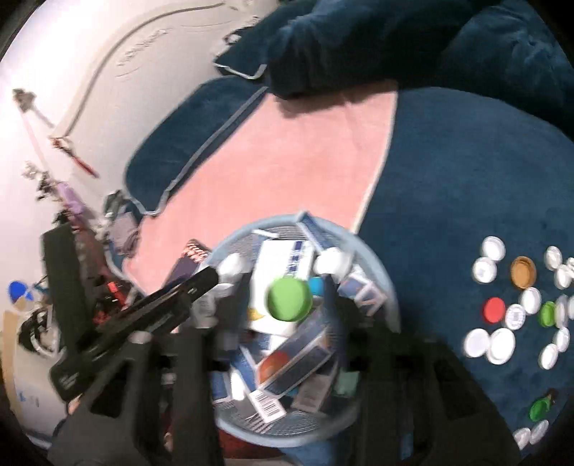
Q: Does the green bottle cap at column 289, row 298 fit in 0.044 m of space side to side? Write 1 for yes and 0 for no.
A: 1
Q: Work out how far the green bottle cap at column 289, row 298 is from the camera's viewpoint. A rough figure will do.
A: about 11 cm
